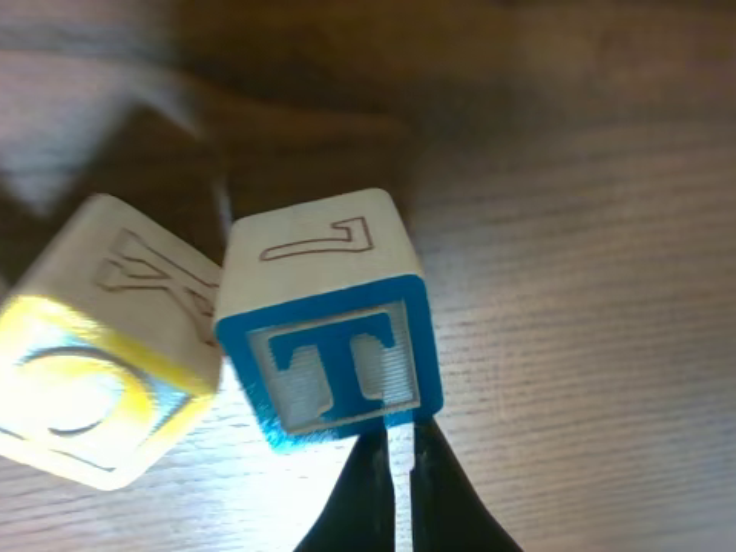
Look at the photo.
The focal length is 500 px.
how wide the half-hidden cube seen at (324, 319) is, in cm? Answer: 3.0 centimeters
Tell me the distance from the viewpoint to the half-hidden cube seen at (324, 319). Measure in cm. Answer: 7.2 centimeters
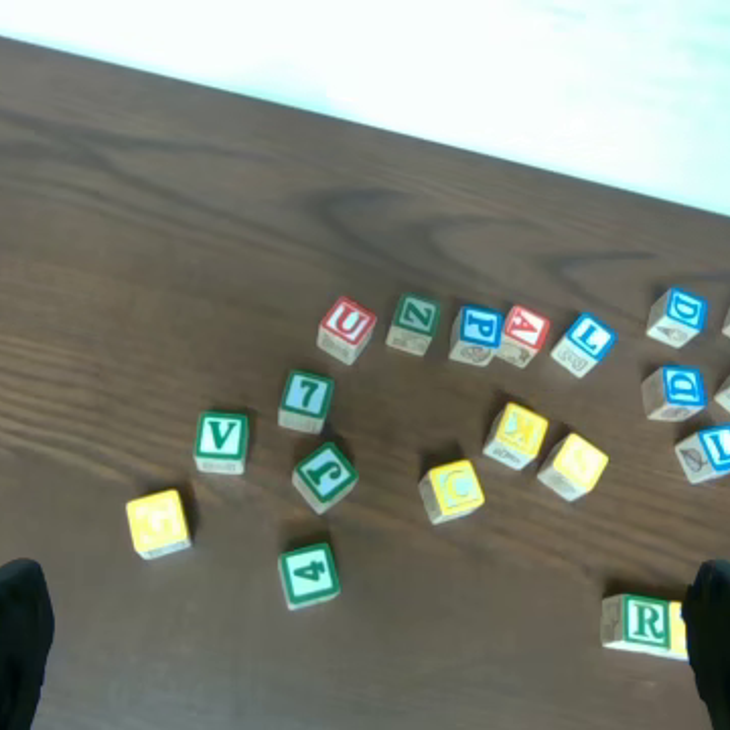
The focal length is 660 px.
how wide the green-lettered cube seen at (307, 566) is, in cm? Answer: 3.2 centimeters
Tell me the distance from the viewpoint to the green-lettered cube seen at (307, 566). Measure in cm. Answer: 38.6 centimeters
